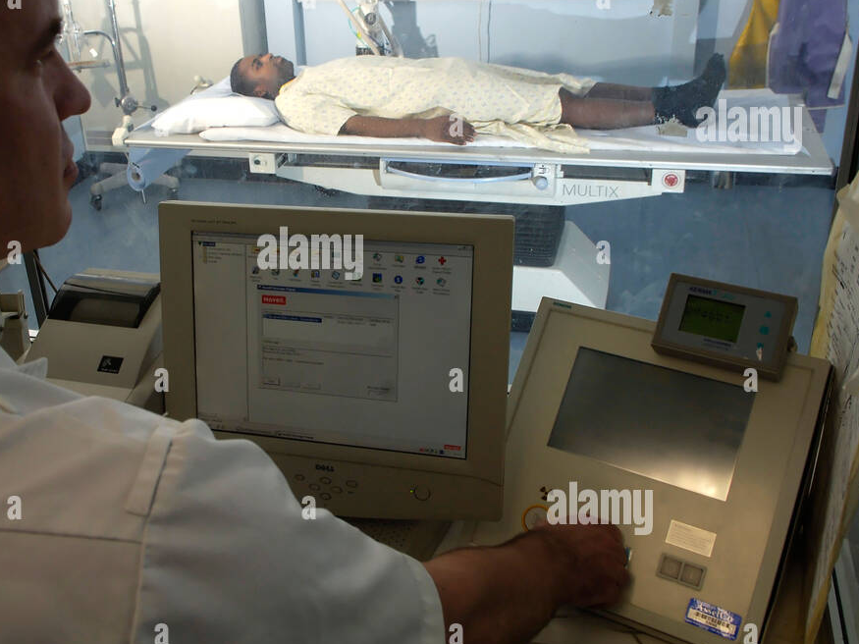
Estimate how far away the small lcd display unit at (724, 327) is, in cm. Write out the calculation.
Edge pixels: (659, 309), (793, 342)
Real size ≈ 16.0 cm
Size in pixels = √((793 − 659)² + (342 − 309)²) = 138 px
Focal length ≈ 840 px
Distance from the camera = focal length × real size ÷ size in pixels = 840 × 16.0 ÷ 138 = 97.4 cm
